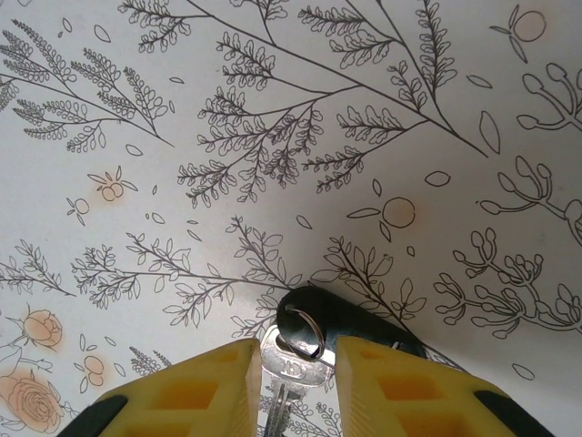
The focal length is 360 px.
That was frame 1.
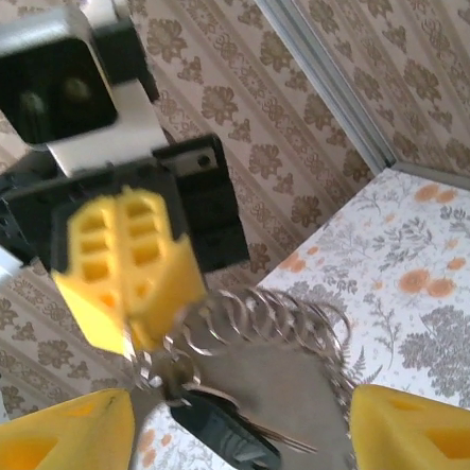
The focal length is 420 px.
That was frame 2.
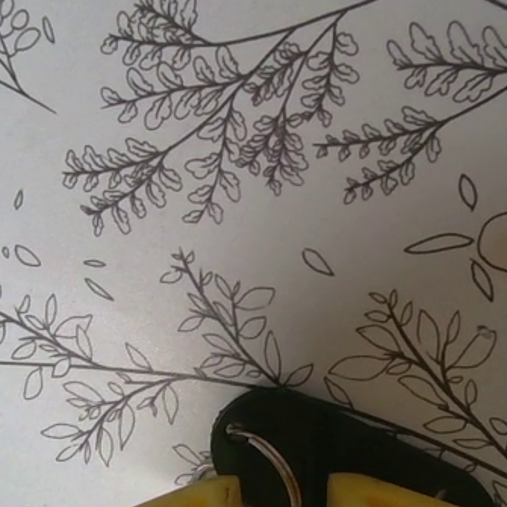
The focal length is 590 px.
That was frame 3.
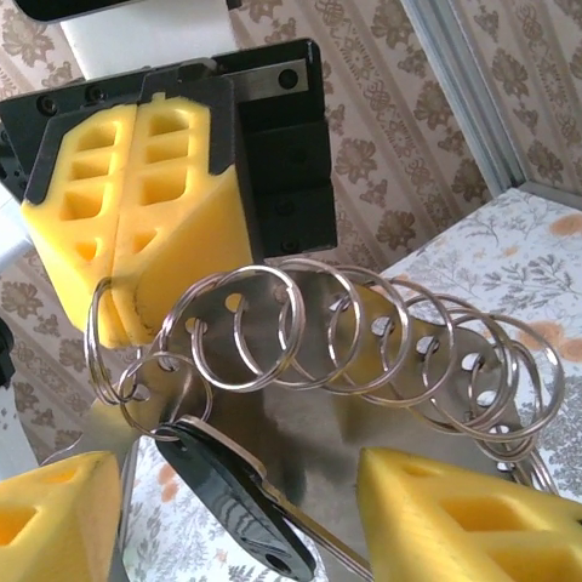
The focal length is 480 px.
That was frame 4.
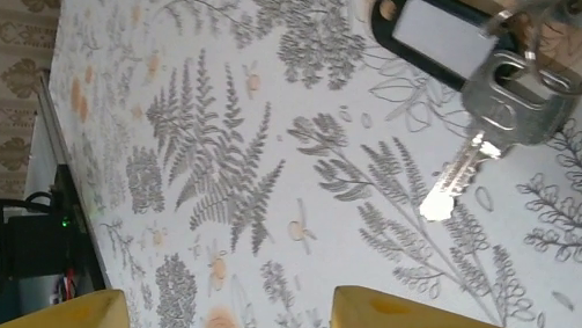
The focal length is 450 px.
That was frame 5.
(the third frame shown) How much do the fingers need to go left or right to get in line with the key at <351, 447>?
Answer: Right 1.1 cm
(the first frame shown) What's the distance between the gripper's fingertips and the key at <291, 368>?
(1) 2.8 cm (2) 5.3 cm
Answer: (1) 2.8 cm
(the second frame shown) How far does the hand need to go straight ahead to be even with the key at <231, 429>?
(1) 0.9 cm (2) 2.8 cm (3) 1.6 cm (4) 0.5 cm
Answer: (2) 2.8 cm
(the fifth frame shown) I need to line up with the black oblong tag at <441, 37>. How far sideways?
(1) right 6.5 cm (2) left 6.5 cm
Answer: (1) right 6.5 cm
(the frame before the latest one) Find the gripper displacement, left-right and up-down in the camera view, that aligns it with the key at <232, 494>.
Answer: Left 0.1 cm and down 0.9 cm
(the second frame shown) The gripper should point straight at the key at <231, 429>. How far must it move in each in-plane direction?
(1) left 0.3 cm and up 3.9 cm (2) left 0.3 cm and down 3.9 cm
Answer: (2) left 0.3 cm and down 3.9 cm
